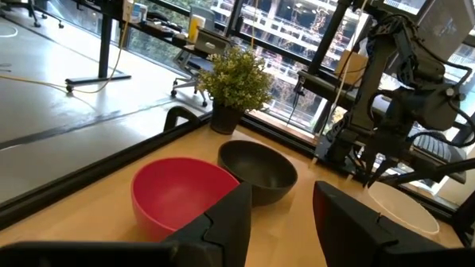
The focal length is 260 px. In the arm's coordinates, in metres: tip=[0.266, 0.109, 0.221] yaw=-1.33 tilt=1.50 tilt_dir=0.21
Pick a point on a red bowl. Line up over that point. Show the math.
Red bowl: pixel (179, 186)
Spot straight below the gripper: below the picture
Offset right in the picture: about -0.066 m
Offset up in the picture: about 0.242 m
Picture right, in the arm's axes = (cos(yaw), sin(yaw)) = (cos(-1.33), sin(-1.33)) = (0.238, -0.971)
Picture up, in the arm's axes = (-sin(yaw), cos(yaw)) = (0.971, 0.238)
Move = offset right * picture right + offset up * picture up = -0.066 * (0.238, -0.971) + 0.242 * (0.971, 0.238) = (0.219, 0.122) m
New position = tip + move = (0.266, 0.109) + (0.219, 0.122) = (0.485, 0.231) m
Length of the move = sqrt(0.219^2 + 0.122^2) = 0.251 m
Lined up before moving (within 0.02 m)? 0.251 >= 0.02, so no
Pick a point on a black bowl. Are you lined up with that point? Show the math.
Black bowl: pixel (258, 166)
Spot straight below the gripper: below the picture
Offset right in the picture: about 0.064 m
Offset up in the picture: about 0.384 m
Picture right, in the arm's axes = (cos(yaw), sin(yaw)) = (cos(-1.33), sin(-1.33)) = (0.238, -0.971)
Picture up, in the arm's axes = (-sin(yaw), cos(yaw)) = (0.971, 0.238)
Move = offset right * picture right + offset up * picture up = 0.064 * (0.238, -0.971) + 0.384 * (0.971, 0.238) = (0.388, 0.029) m
New position = tip + move = (0.266, 0.109) + (0.388, 0.029) = (0.654, 0.138) m
Length of the move = sqrt(0.388^2 + 0.029^2) = 0.389 m
Lined up (within 0.02 m)? 0.389 >= 0.02, so no
